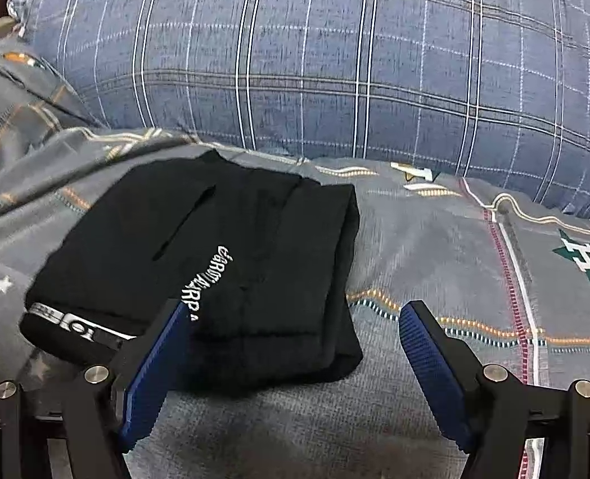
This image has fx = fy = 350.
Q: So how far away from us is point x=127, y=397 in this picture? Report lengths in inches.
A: Depth: 2.7in.
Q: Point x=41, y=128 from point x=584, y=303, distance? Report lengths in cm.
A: ~67.3cm
